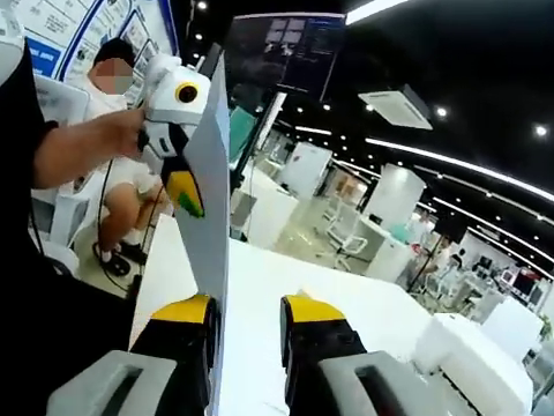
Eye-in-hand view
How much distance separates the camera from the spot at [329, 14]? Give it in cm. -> 65.1
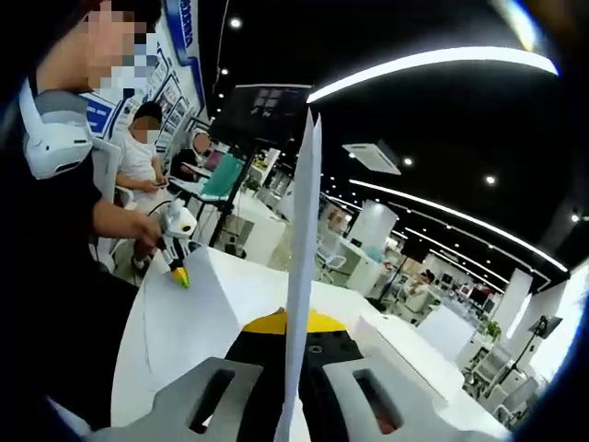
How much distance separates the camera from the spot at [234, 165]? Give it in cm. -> 99.7
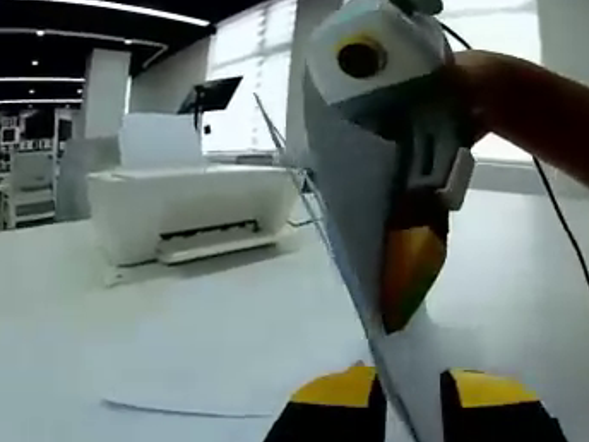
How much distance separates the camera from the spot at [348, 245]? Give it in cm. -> 14.9
